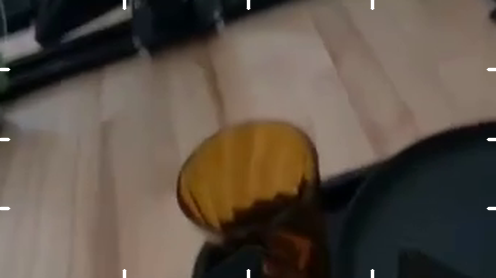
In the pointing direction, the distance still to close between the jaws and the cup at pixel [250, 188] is 8.3 in.
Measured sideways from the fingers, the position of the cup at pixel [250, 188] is 1.7 in left.
